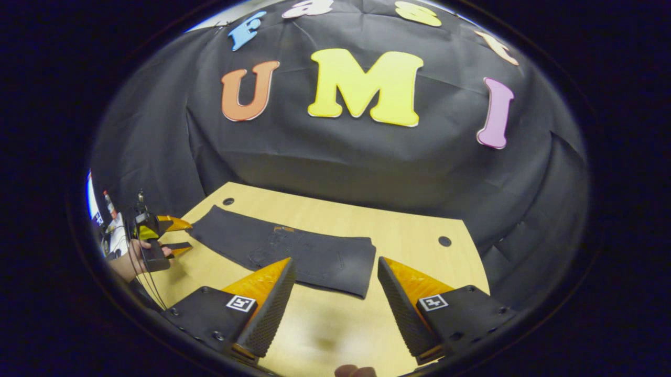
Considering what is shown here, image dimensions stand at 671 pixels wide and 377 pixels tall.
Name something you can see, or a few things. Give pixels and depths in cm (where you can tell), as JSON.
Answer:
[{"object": "wooden table", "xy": [409, 230], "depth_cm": 53.3}, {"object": "bottle", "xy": [108, 200]}]

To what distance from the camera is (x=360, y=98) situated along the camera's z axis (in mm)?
436

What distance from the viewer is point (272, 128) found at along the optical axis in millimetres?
566

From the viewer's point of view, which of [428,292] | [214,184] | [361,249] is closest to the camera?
[428,292]

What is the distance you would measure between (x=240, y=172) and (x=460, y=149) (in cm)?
92.9

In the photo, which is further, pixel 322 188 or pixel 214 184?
pixel 214 184

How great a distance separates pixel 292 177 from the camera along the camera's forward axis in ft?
2.176

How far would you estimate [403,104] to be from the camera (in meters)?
0.411

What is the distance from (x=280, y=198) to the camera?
0.683 metres

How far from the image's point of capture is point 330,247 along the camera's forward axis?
0.426 m

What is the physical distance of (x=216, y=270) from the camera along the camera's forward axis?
1.091 feet

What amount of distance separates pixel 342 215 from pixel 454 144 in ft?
1.582

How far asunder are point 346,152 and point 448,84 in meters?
0.448

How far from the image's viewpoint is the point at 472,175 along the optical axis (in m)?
0.452

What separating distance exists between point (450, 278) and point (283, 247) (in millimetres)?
488

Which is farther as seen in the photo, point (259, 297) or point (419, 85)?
point (419, 85)

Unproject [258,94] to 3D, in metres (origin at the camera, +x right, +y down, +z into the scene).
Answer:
(-0.305, -0.437, 0.499)

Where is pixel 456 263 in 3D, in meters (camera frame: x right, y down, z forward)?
(0.381, 0.254, 0.386)
